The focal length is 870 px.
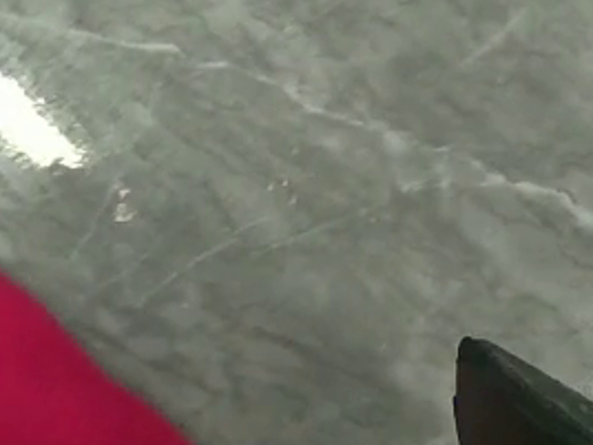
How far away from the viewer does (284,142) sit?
26.0 cm

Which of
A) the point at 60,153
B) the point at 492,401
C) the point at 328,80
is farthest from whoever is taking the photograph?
the point at 328,80

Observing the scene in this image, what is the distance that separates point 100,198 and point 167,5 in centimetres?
5.9

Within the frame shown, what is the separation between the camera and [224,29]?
0.254 m

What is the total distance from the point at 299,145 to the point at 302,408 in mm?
80

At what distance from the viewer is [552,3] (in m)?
0.281

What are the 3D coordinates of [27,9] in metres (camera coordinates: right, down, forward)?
(-0.075, -0.059, 0.239)

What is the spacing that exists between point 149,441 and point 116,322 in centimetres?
3.7

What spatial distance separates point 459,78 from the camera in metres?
0.274

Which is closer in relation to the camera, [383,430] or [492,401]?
[492,401]

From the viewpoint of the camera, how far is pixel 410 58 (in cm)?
27.0

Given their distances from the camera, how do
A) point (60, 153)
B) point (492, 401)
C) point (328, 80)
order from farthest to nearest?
point (328, 80), point (60, 153), point (492, 401)

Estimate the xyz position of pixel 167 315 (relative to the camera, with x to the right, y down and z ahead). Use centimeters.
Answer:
(-3.8, 2.7, 25.2)

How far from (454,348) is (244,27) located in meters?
0.119

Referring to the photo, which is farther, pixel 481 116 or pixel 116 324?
pixel 481 116

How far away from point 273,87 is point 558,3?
0.097 meters

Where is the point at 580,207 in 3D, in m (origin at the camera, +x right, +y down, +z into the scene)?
(0.091, -0.005, 0.286)

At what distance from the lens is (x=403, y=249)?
27.1cm

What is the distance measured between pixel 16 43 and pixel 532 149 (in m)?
0.161

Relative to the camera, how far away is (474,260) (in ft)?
0.909

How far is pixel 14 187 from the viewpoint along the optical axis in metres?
0.240

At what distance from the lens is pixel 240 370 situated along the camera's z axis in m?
0.258
